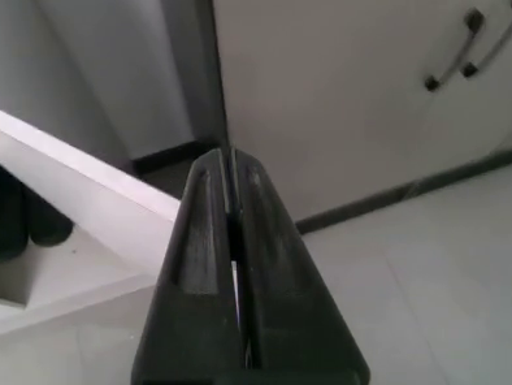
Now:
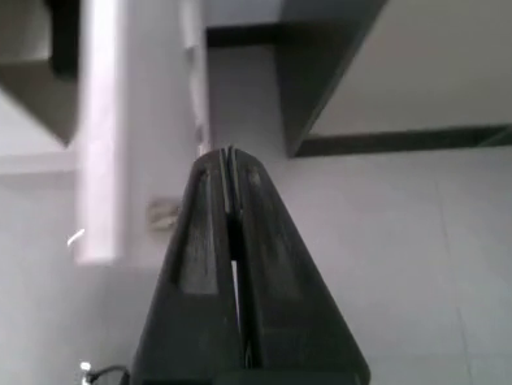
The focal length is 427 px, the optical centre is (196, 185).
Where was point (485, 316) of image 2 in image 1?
[464, 361]
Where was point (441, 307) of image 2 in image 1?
[419, 363]
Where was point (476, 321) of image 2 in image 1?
[457, 369]
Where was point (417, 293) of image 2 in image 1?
[393, 355]
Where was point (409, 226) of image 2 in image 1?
[365, 291]
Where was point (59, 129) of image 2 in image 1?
[12, 297]
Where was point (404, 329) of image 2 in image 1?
out of view
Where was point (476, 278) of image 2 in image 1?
[443, 325]
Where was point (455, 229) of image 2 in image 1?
[408, 282]
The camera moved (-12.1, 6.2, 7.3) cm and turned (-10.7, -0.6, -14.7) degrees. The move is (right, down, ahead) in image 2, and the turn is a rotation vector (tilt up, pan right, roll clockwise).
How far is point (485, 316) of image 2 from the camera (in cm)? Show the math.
Match in image 1: (464, 361)
Lens distortion: small
Corrected for the turn = (464, 361) rotated by (10.7, 0.6, 14.7) degrees = (411, 332)
Shift in x = 411 - 485 = -74 px
Pixels from centre = 411 - 196 = 215 px
Depth = (focal length * move right - pixels from centre * move ahead) / shift = (427 * (-12.1) - 215 * 7.3) / (-74) = (-5166.7 - 1569.5) / (-74) = -6736.2 / (-74) = 91.0 cm
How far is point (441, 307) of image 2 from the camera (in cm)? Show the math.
Match in image 1: (419, 363)
Lens distortion: small
Corrected for the turn = (419, 363) rotated by (10.7, 0.6, 14.7) degrees = (370, 323)
Shift in x = 370 - 441 = -71 px
Pixels from centre = 370 - 196 = 174 px
Depth = (focal length * move right - pixels from centre * move ahead) / shift = (427 * (-12.1) - 174 * 7.3) / (-71) = (-5166.7 - 1270.2) / (-71) = -6436.9 / (-71) = 90.7 cm
